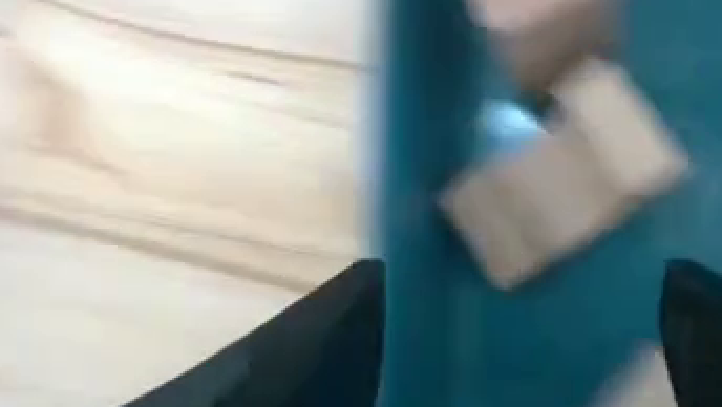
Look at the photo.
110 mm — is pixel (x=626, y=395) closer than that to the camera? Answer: No.
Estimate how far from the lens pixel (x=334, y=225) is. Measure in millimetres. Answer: Pixel (x=334, y=225) has a depth from the camera of 213 mm.
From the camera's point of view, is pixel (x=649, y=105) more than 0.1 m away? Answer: Yes.
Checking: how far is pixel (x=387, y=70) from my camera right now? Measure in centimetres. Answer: The camera sees pixel (x=387, y=70) at a depth of 15.5 cm.
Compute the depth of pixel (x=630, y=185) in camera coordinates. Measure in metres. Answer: From the viewpoint of this photo, pixel (x=630, y=185) is 0.156 m away.
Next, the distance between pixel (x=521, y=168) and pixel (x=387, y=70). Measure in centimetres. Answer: Pixel (x=521, y=168) and pixel (x=387, y=70) sit about 4.3 cm from each other.
